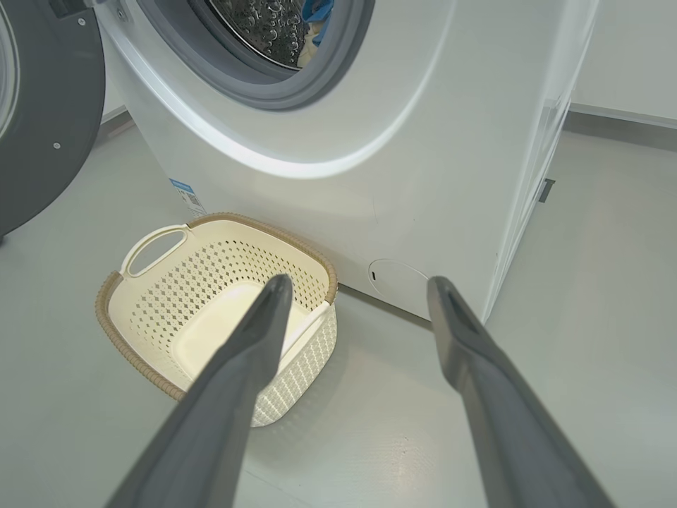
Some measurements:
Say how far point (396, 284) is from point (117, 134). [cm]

around 113.1 cm

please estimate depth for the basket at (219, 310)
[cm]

around 59.8 cm

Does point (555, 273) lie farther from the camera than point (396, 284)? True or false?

true

